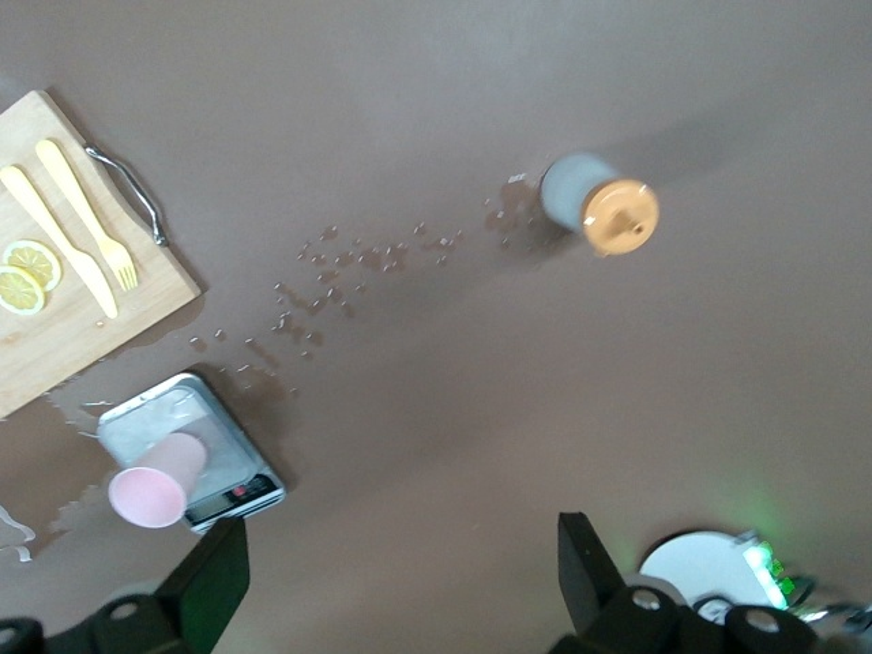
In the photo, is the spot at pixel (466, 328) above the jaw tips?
Yes.
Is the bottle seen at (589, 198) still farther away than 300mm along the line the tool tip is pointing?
No.
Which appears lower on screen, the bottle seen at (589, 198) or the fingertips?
The fingertips.
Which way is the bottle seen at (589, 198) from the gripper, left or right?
right
